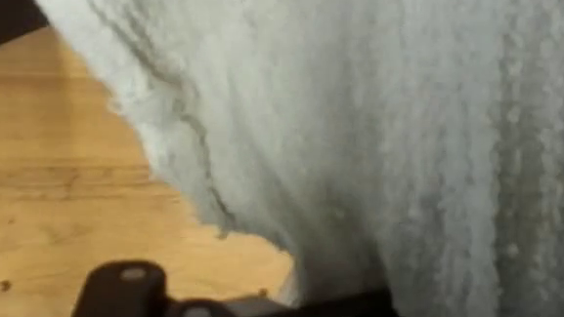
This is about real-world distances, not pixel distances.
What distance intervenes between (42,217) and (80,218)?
0.066 feet

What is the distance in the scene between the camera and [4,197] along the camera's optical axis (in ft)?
1.22

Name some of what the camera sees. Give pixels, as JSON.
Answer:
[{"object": "cloth", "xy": [415, 26]}]

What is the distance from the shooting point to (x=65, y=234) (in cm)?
37.7

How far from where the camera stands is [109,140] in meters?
0.36

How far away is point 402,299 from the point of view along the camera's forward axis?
0.391 ft

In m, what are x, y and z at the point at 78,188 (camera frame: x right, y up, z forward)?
(-0.103, -0.015, 0.366)

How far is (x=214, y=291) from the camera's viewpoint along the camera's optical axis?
381mm

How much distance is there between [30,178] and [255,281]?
0.13 meters

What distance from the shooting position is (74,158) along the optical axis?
1.183 feet

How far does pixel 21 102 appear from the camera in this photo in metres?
0.35

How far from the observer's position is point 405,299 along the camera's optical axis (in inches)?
4.67

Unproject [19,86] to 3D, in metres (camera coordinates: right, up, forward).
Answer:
(-0.127, 0.035, 0.349)
